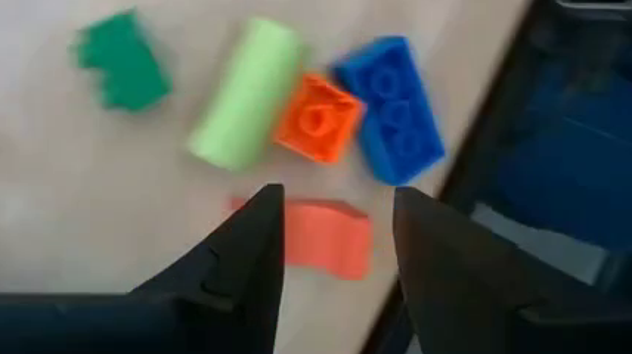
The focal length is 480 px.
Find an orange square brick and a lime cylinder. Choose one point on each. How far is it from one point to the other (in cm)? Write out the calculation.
Orange square brick: pixel (319, 120), depth ≈ 20.5 cm
Lime cylinder: pixel (231, 134), depth ≈ 18.6 cm
Difference across the image ≈ 3.6 cm
Depth difference = 20.5 - 18.6 = 1.9 cm
Total distance = √(difference across the image² + depth difference²) = √(3.6² + 1.9²) = 4.1 cm
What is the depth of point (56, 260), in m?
0.192
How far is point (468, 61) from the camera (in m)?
0.260
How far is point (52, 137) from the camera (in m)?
0.184
